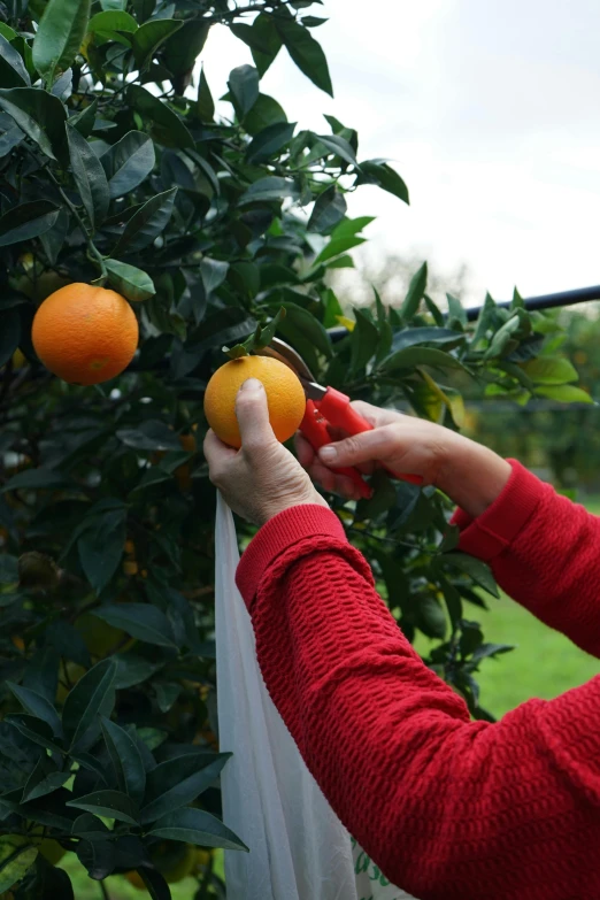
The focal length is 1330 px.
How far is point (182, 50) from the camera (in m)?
1.062
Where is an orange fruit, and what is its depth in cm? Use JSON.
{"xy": [85, 333], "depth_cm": 95.0}
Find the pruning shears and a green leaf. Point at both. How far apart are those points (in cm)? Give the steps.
Pruning shears: at (327, 412), depth ≈ 113.1 cm
Green leaf: at (89, 177), depth ≈ 92.5 cm
Difference across the image ≈ 23.1 cm
Depth difference = 113.1 - 92.5 = 20.6 cm
Total distance = √(difference across the image² + depth difference²) = √(23.1² + 20.6²) = 31.0 cm
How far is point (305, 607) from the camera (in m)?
0.910
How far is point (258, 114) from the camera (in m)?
1.129
